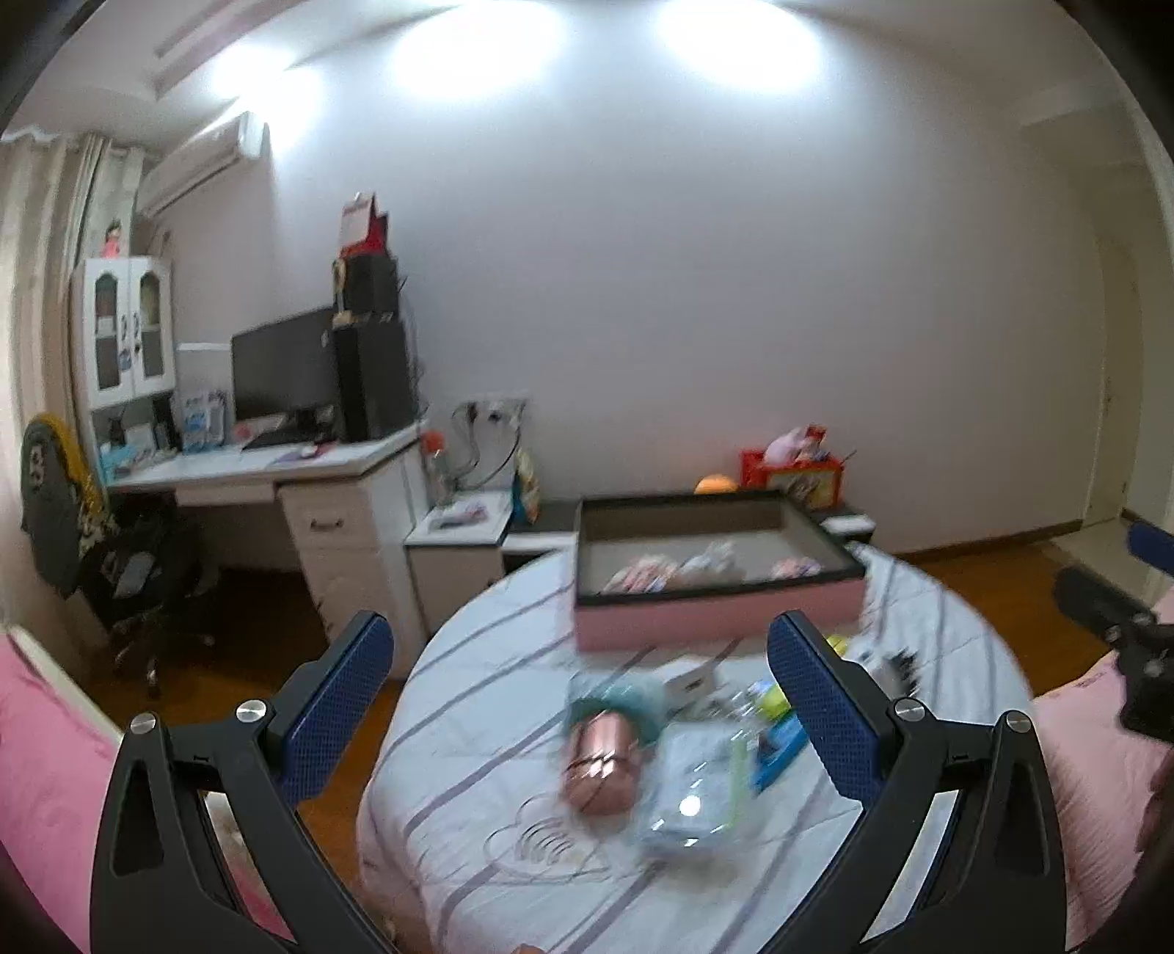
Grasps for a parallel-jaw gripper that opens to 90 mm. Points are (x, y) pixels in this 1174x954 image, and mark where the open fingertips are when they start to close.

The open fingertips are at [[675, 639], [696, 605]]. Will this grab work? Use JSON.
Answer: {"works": false, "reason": "misses"}

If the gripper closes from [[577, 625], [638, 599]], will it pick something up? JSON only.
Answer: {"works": false, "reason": "slips"}

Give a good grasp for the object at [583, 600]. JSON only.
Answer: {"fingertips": [[558, 578], [608, 586]]}

